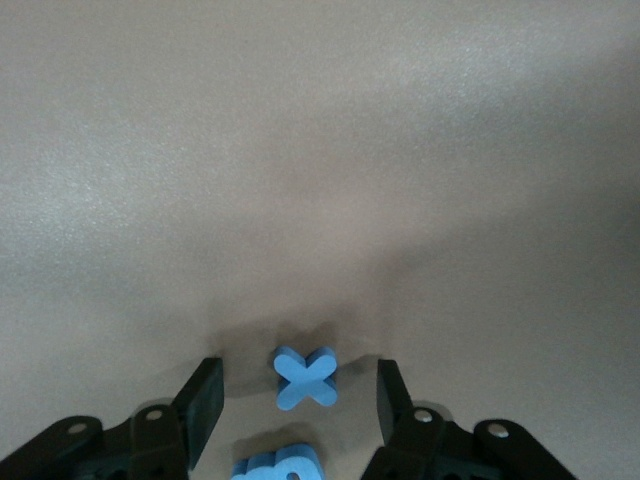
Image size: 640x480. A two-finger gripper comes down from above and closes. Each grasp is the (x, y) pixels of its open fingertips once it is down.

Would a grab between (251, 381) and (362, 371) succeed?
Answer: Yes

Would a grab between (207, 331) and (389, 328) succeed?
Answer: No

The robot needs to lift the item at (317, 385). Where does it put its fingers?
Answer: [[248, 375], [362, 370]]

